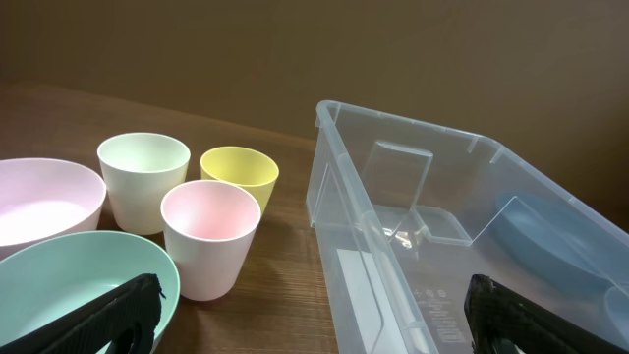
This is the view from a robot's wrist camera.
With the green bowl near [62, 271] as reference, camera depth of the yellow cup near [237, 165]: farther.
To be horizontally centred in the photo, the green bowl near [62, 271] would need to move right.
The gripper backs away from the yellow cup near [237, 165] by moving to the right.
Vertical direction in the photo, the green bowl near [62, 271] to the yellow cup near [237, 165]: up.
